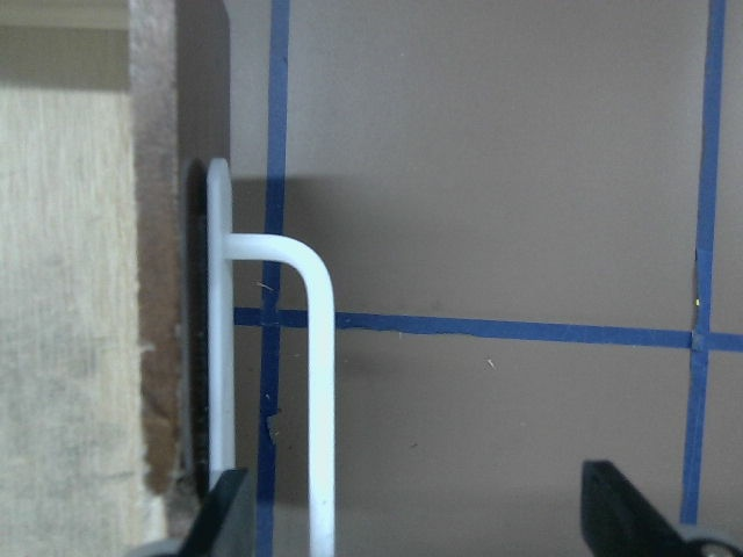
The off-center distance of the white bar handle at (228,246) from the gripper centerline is 0.053 meters left.
